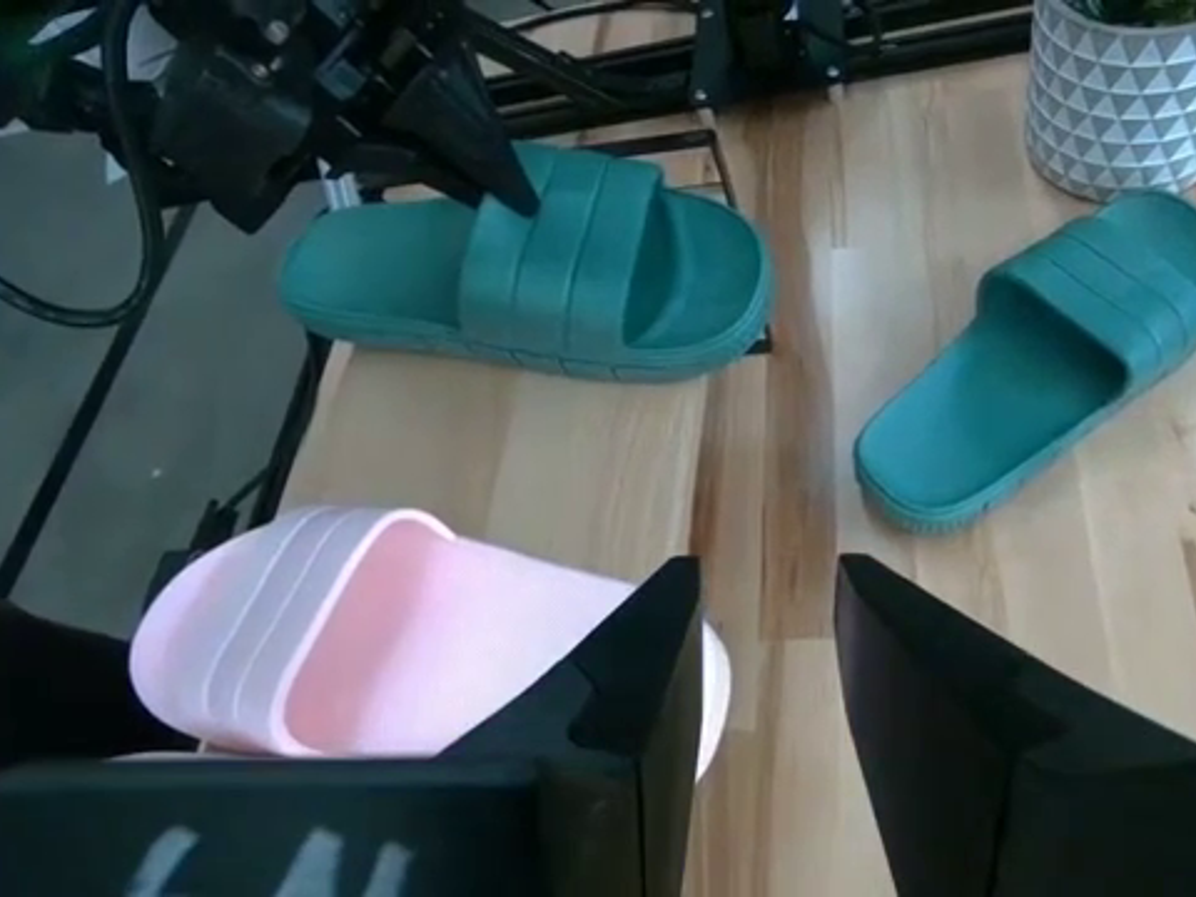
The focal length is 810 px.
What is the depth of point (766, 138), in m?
0.664
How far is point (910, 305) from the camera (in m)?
0.546
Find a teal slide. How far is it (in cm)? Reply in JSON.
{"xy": [522, 262], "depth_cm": 35.4}
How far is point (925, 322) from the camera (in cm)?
53.7
